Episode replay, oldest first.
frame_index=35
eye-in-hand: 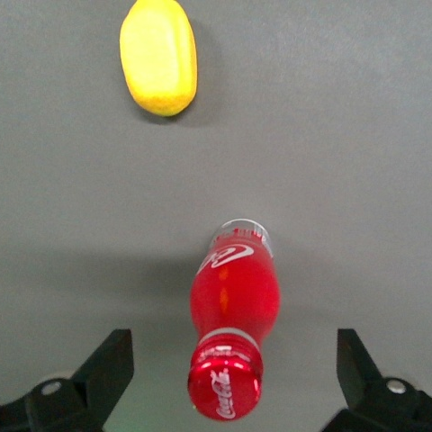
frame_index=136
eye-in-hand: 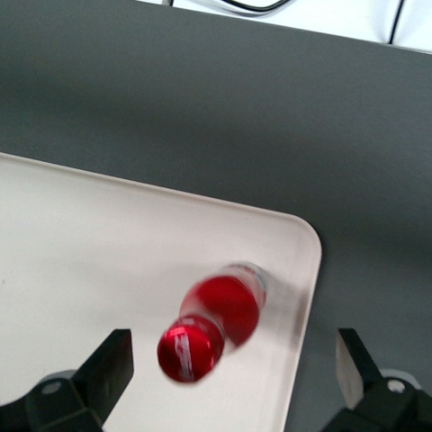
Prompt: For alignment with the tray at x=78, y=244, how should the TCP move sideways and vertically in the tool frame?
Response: Slide 17 cm to the left and 0 cm up.

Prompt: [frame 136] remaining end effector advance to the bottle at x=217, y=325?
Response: Roughly 2 cm.

